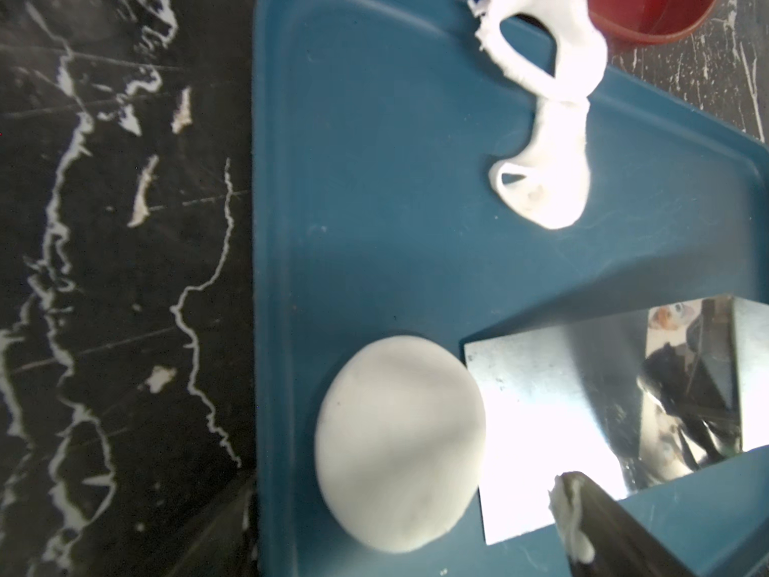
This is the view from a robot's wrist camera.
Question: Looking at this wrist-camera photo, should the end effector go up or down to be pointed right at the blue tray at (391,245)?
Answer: Up.

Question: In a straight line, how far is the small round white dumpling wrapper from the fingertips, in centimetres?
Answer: Approx. 1.7 centimetres.

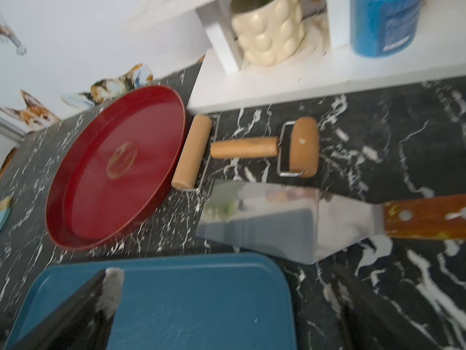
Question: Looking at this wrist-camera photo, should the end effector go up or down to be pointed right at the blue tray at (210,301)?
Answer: Down.

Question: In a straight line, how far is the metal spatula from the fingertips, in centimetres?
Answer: Approx. 15.7 centimetres.

